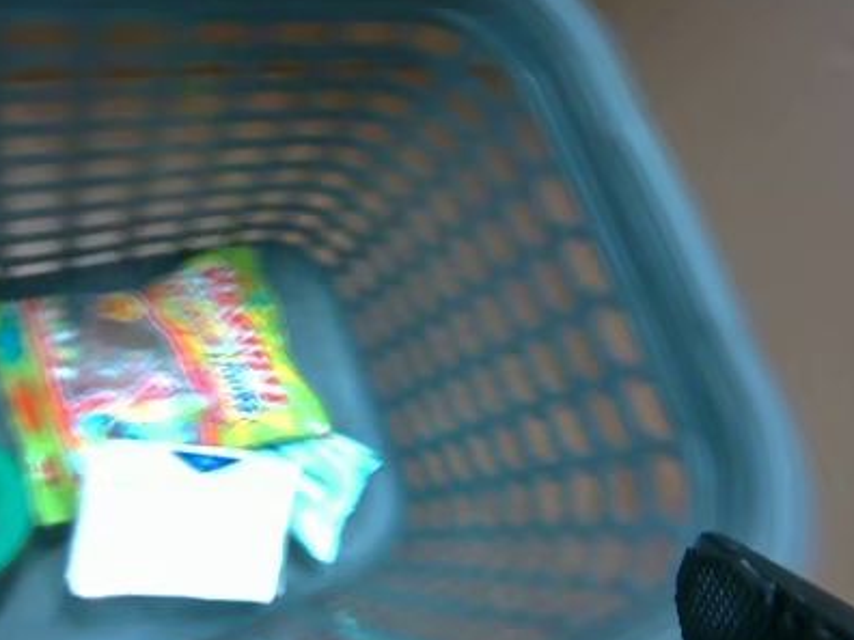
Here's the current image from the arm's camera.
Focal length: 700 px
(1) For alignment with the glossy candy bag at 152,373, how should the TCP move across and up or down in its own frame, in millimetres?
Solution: left 103 mm, then down 135 mm
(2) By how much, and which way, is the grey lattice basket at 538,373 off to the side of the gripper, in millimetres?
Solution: right 110 mm
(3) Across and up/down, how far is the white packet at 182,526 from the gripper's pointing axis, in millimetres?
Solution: left 77 mm, then down 191 mm
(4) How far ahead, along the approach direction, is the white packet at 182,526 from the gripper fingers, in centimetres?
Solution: about 22.2 cm
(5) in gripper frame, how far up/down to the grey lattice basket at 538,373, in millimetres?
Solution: down 108 mm
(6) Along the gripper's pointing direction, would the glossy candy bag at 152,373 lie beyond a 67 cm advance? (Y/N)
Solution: N
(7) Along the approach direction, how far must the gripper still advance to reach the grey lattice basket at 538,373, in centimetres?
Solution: about 24.4 cm
